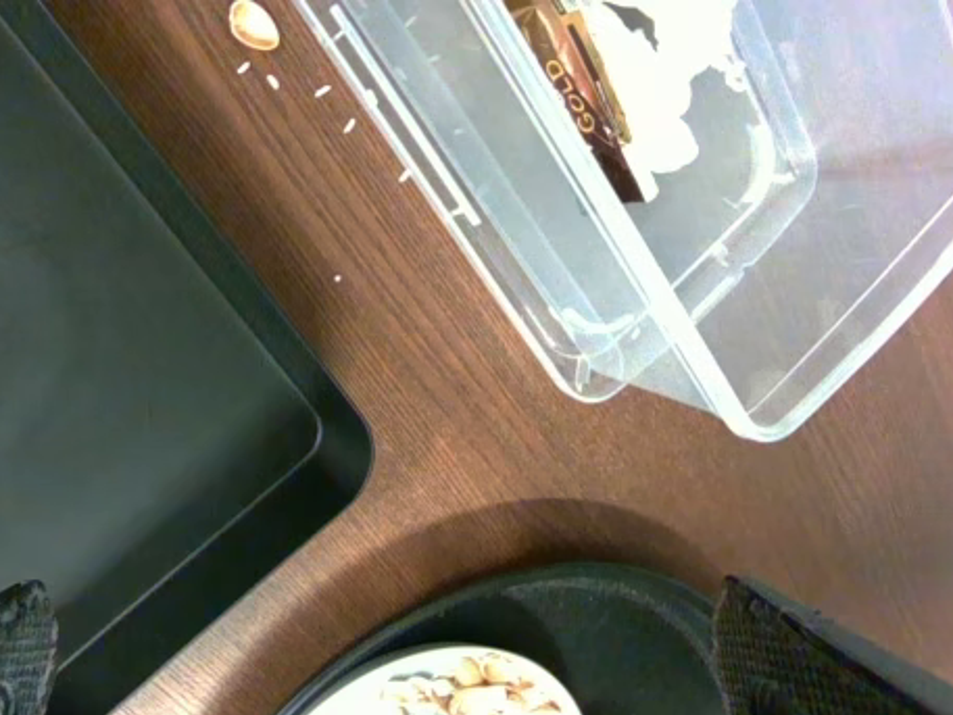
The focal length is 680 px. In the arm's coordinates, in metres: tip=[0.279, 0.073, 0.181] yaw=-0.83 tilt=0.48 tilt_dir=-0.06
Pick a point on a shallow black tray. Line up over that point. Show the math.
Shallow black tray: at (34, 403)
Going straight down, the gripper lands at: (220, 401)
Gap right in the picture ≈ -0.068 m
Gap up in the picture ≈ 0.003 m
Picture right, in the arm's axes = (cos(yaw), sin(yaw)) = (cos(-0.83), sin(-0.83)) = (0.675, -0.738)
Picture up, in the arm's axes = (-sin(yaw), cos(yaw)) = (0.738, 0.675)
Move = gap right * picture right + gap up * picture up = -0.068 * (0.675, -0.738) + 0.003 * (0.738, 0.675) = (-0.044, 0.052) m
New position = tip + move = (0.279, 0.073) + (-0.044, 0.052) = (0.235, 0.125) m
Distance to move = sqrt((-0.044)^2 + 0.052^2) = 0.068 m
Lined up to begin with (within 0.02 m)? 0.068 >= 0.02, so no
